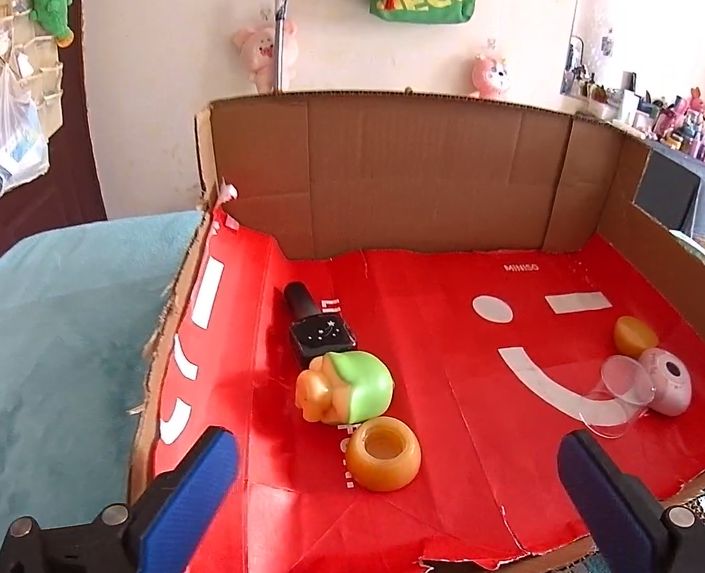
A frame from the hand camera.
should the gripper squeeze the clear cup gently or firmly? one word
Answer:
Gently
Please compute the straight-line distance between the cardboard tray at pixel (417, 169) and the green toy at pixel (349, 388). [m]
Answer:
0.183 metres.
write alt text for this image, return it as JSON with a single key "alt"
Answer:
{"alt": "Gripper view of an open cardboard box with a red floor holding a smartwatch-like item, a green and orange toy, a round orange piece and a clear plastic cup"}
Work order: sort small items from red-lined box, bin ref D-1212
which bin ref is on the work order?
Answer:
D-1212
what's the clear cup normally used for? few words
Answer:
holding drinks
